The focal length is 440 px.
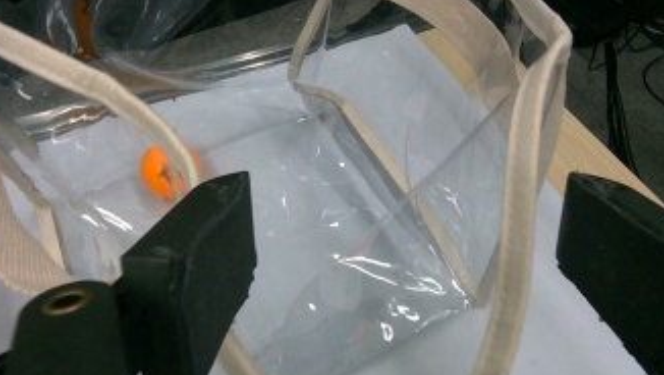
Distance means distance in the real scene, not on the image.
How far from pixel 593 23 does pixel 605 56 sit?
0.396 feet

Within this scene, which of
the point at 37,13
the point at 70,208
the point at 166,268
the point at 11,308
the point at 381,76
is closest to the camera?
the point at 166,268

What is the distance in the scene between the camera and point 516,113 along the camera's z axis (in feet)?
0.463

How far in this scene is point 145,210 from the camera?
0.335 metres

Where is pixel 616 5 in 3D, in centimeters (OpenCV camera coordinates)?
(92.2, -59.2, 133.6)

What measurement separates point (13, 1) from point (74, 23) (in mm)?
30

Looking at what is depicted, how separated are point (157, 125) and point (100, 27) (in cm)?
13.7

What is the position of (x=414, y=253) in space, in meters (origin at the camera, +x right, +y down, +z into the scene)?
(0.061, 0.048, 0.322)

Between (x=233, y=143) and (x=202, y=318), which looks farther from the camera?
(x=233, y=143)

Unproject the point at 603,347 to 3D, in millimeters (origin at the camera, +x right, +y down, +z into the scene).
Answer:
(184, 108, 286)

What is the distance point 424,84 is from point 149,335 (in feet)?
1.258

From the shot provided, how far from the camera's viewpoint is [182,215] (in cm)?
8.1

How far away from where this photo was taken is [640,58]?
1366 mm

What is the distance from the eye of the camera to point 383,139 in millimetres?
377

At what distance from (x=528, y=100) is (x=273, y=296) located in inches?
8.67

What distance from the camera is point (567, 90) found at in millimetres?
1280

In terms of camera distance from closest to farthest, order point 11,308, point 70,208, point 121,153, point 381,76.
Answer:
point 11,308
point 70,208
point 121,153
point 381,76

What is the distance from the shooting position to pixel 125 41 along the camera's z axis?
0.854ft

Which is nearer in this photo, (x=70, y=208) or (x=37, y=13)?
(x=37, y=13)

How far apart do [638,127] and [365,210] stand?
1.248m

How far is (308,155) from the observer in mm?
368

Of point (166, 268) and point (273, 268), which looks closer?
point (166, 268)

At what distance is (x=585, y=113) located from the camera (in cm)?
123.6
